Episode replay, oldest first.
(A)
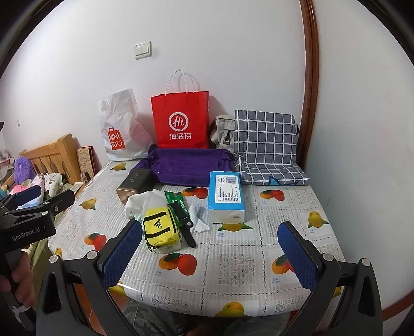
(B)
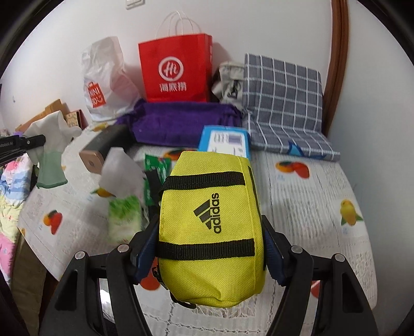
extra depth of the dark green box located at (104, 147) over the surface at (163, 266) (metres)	0.196
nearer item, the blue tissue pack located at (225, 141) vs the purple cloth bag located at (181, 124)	blue tissue pack
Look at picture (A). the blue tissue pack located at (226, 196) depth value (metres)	0.396
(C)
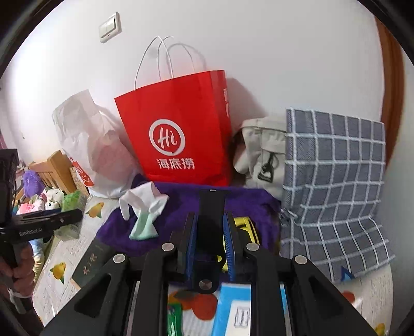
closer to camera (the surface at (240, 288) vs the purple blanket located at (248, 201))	surface at (240, 288)
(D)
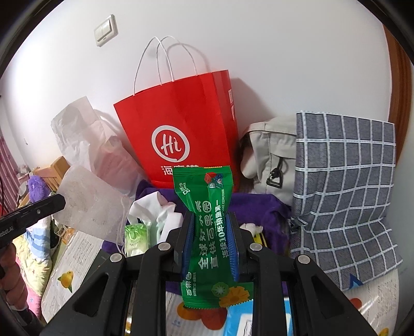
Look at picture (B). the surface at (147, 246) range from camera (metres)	0.077
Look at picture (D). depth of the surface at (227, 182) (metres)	0.143
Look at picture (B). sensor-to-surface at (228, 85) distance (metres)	0.456
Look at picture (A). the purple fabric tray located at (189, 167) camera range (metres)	0.615
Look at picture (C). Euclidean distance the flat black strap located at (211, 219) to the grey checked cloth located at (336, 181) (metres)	0.245
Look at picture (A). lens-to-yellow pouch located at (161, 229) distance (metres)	0.330
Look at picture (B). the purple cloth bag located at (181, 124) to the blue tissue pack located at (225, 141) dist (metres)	0.214
